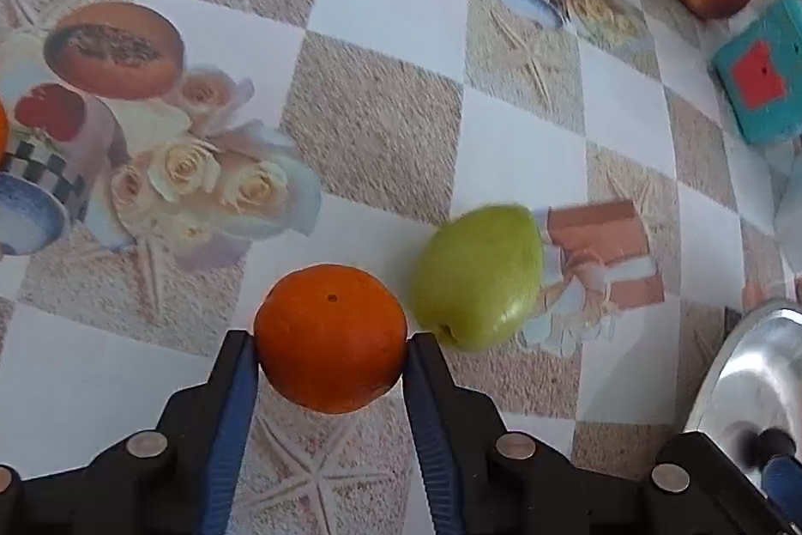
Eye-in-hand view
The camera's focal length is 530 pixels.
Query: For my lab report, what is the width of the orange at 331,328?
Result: It's about 1.3 in across.
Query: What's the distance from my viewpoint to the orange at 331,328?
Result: It's 4.3 in away.
